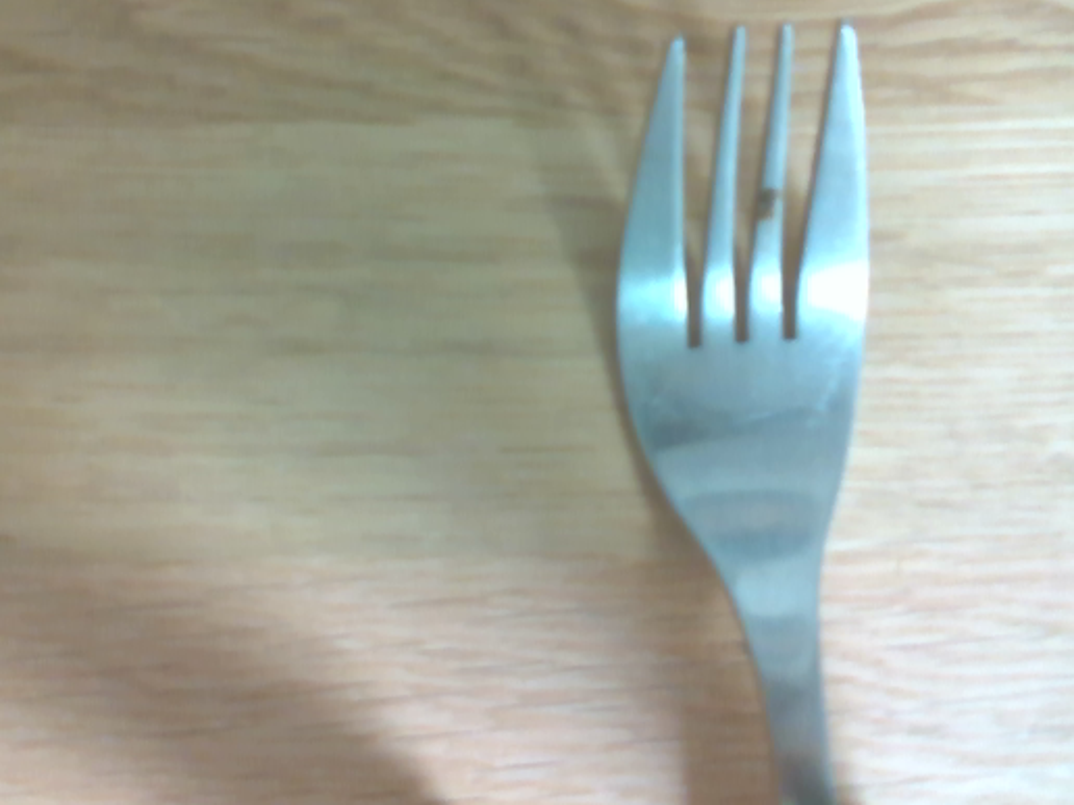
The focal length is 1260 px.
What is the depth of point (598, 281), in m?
0.147
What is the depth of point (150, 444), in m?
0.145
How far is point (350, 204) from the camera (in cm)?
14.6
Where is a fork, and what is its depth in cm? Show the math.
Location: (744, 421)
Edge pixels: (631, 414), (852, 414)
Apparent size = 852 - 631 = 221 px
True size ≈ 2.6 cm
Distance = focal length · true size / apparent size = 1260 · 2.6 / 221 = 14.8 cm
